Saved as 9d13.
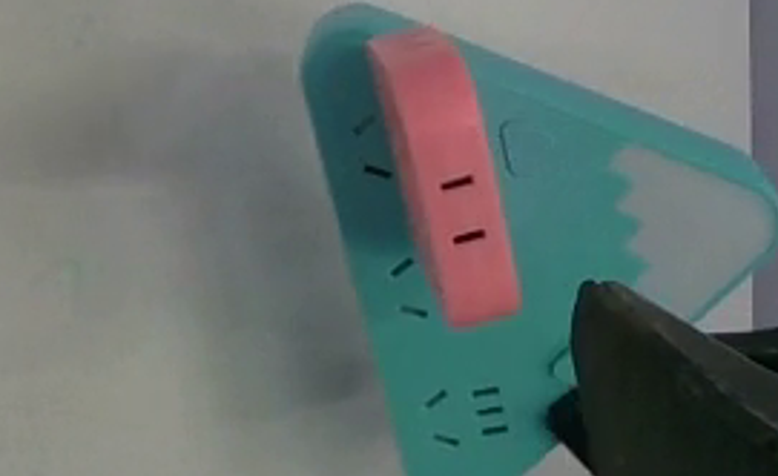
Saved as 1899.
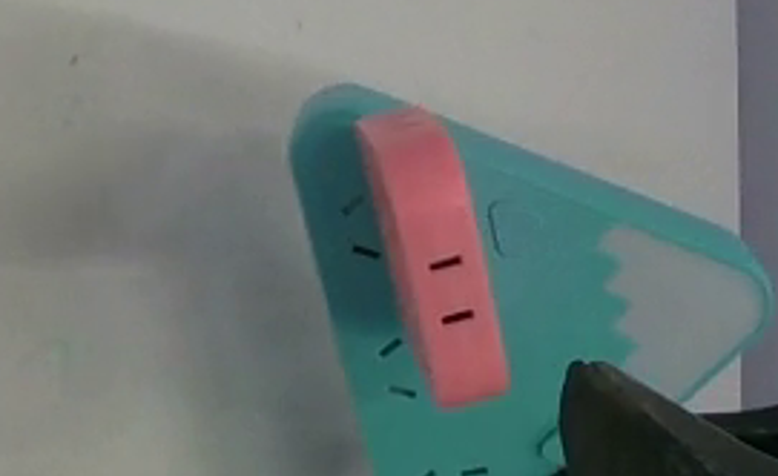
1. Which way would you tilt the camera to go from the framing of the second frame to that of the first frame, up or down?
Down.
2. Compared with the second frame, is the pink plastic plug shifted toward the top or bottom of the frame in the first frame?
Top.
